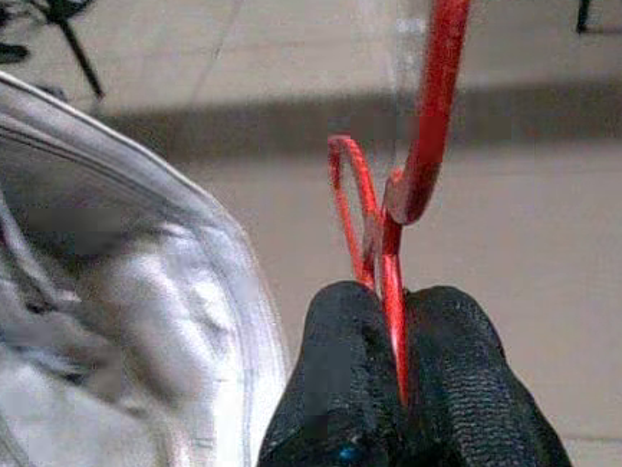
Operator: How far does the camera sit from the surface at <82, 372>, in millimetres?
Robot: The surface at <82, 372> has a depth from the camera of 303 millimetres.
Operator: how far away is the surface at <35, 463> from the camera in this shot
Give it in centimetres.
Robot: From the viewpoint of this photo, the surface at <35, 463> is 27.6 centimetres away.
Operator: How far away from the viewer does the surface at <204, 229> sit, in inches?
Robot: The surface at <204, 229> appears at a camera distance of 14.0 inches.
